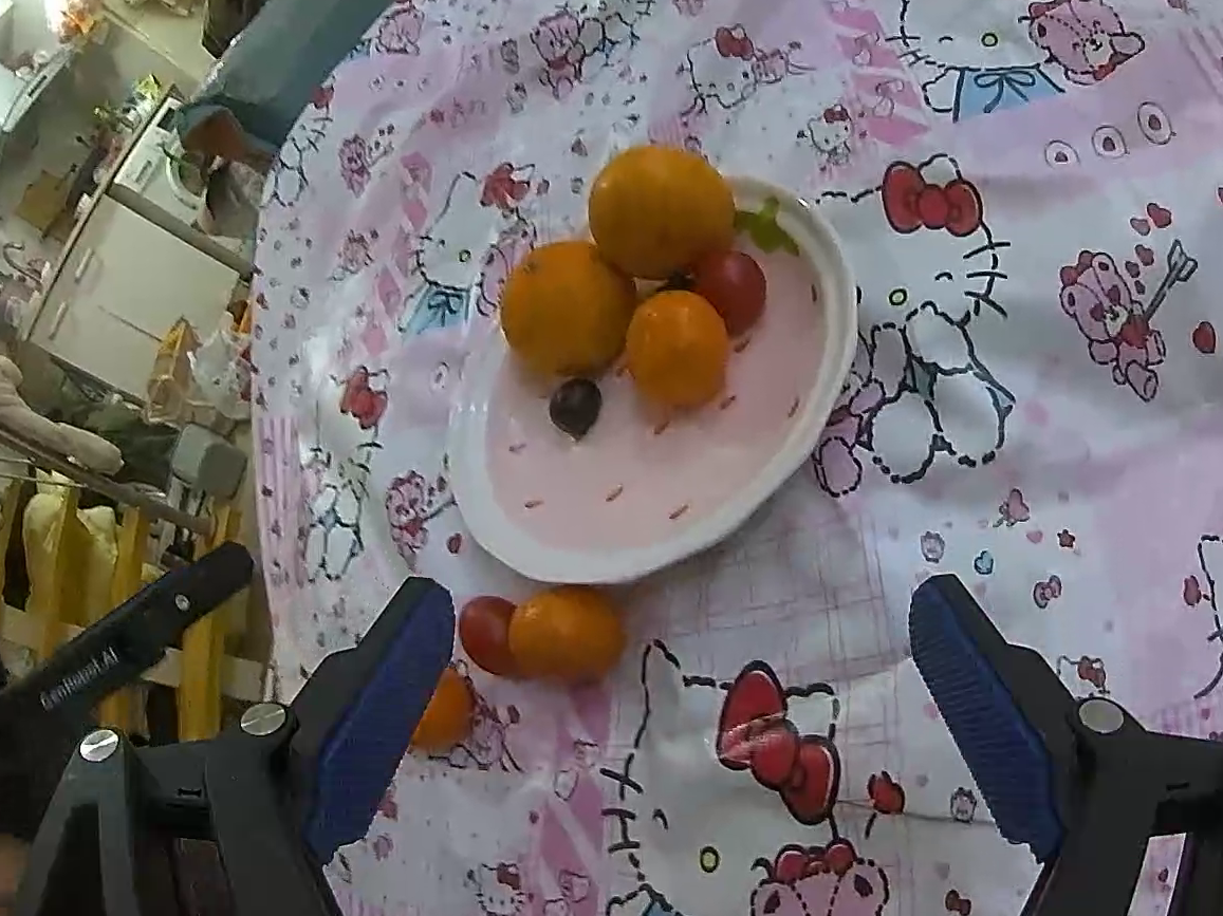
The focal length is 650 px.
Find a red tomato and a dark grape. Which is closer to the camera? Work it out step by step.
Red tomato: at (733, 288), depth ≈ 26.4 cm
Dark grape: at (575, 405), depth ≈ 29.2 cm
Depths: 26.4 < 29.2
Answer: red tomato
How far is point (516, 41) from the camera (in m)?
0.41
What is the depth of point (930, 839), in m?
0.15
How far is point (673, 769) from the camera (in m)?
0.21
